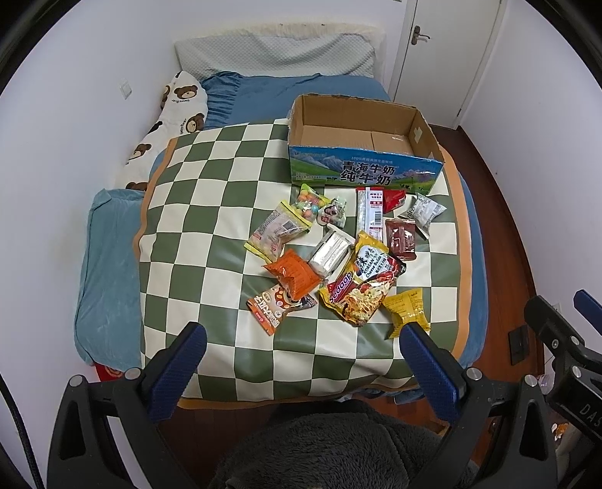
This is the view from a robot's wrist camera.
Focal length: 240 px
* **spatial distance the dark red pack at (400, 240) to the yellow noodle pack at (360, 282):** 12.2 centimeters
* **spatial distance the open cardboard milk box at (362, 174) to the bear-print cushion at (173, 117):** 121.7 centimeters
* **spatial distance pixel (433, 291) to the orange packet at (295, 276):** 28.9 centimeters
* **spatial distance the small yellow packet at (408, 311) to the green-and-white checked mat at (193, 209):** 49.6 centimeters
